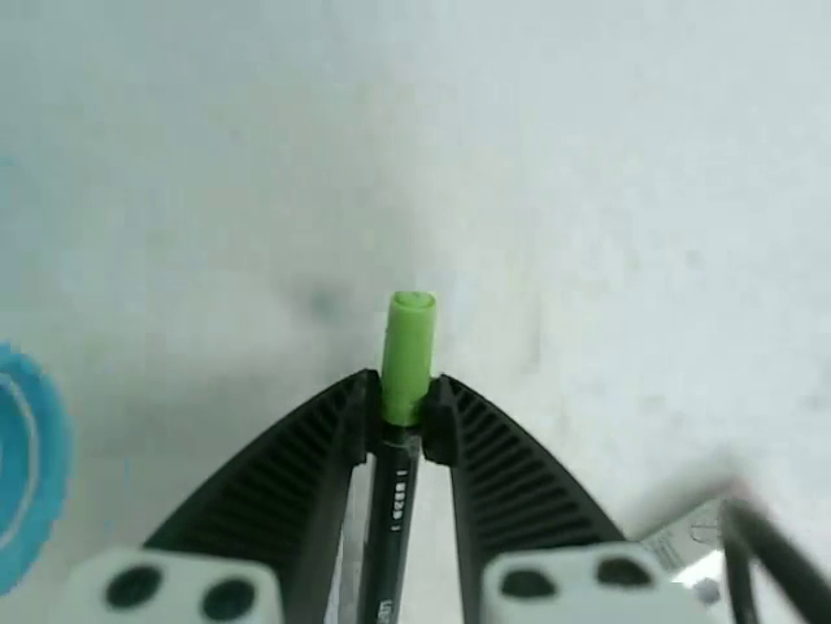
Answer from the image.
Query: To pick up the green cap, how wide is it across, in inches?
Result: 0.4
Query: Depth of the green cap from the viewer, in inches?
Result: 5.0
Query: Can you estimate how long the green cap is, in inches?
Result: 1.2
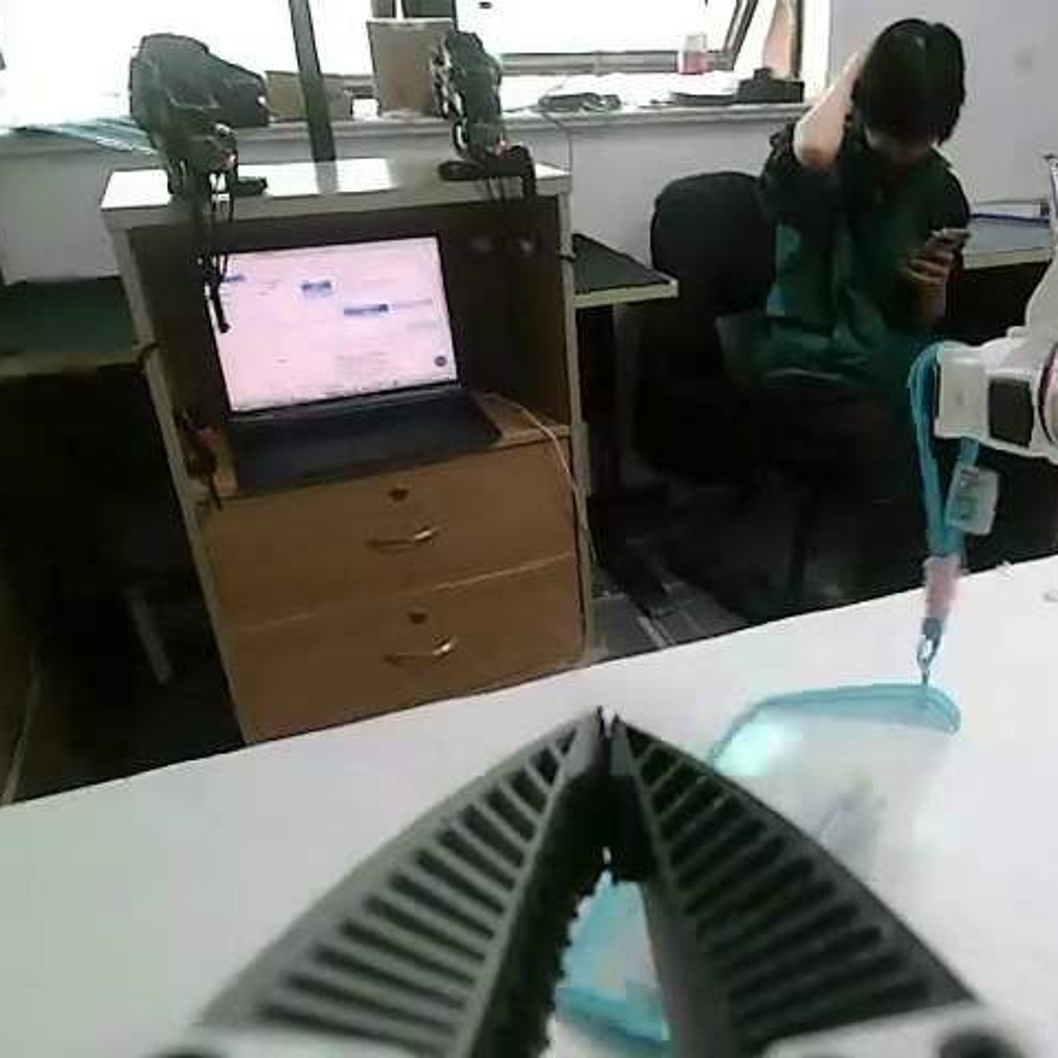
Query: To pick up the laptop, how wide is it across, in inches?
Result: 14.2
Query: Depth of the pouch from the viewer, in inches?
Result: 23.1
